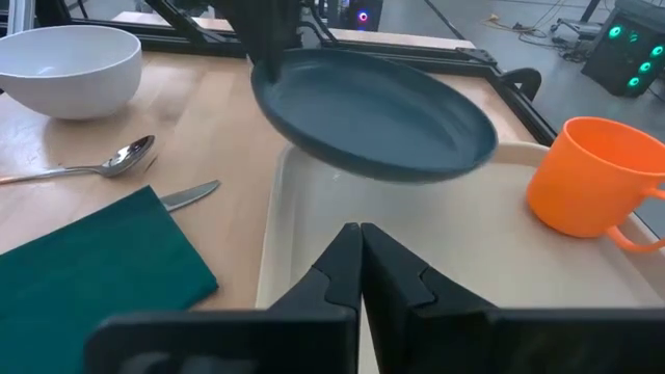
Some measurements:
(1) Which sits closer to the camera, pixel (59,321) or pixel (373,309), in this frame? Reply in plain English.
Solution: Pretty sure it's pixel (373,309).
(2) Kindly provide the distance between pixel (59,321) and pixel (329,140). Reply in plain English.
Solution: Best guess: 8.6 inches.
(3) From the camera's viewpoint, is pixel (636,148) closer in than pixel (329,140)? (yes/no)
Solution: No.
(4) If you measured from the camera, would pixel (516,112) or pixel (636,31) be closer? Reply in plain English.
Solution: Pixel (516,112).
